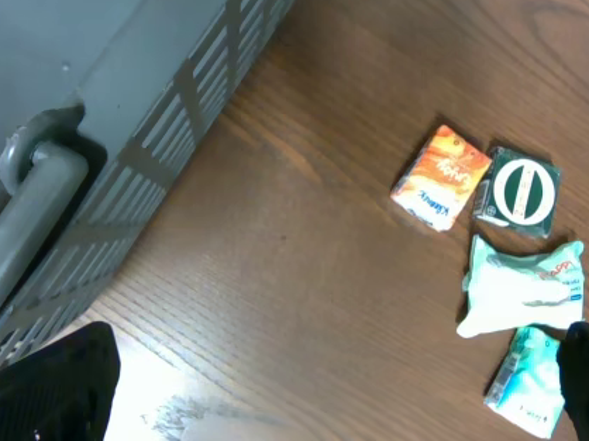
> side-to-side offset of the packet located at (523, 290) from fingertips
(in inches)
right by 6.0in
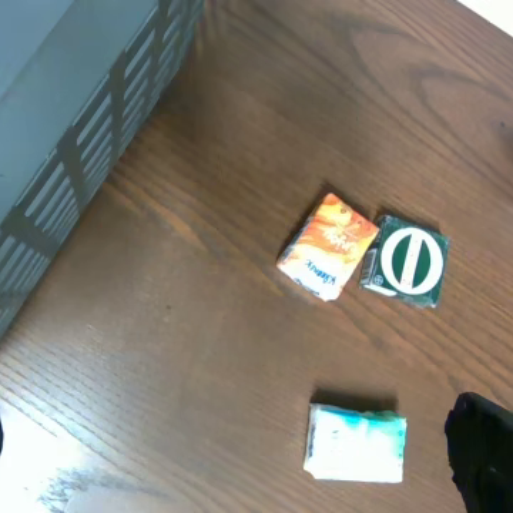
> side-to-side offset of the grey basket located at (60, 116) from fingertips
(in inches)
left by 2.4in
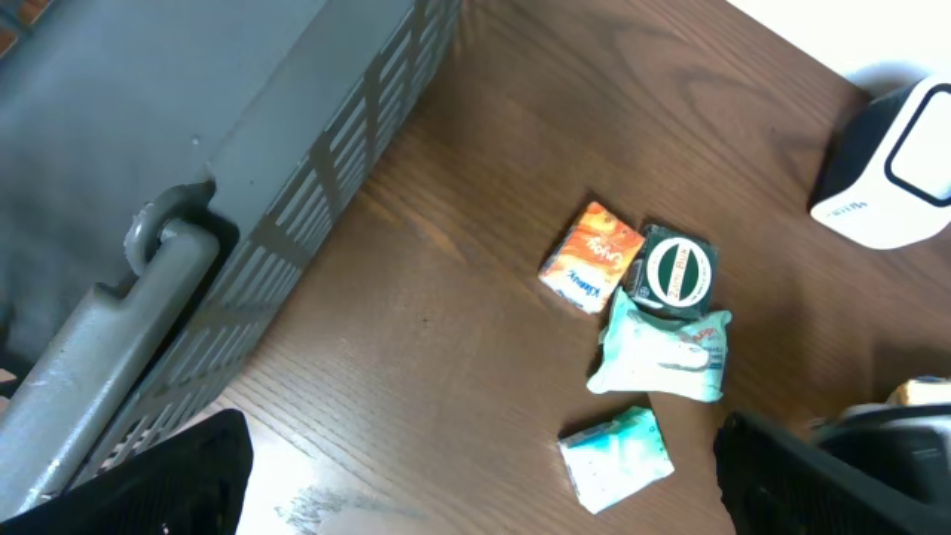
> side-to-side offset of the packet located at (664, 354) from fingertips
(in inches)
right by 5.5in
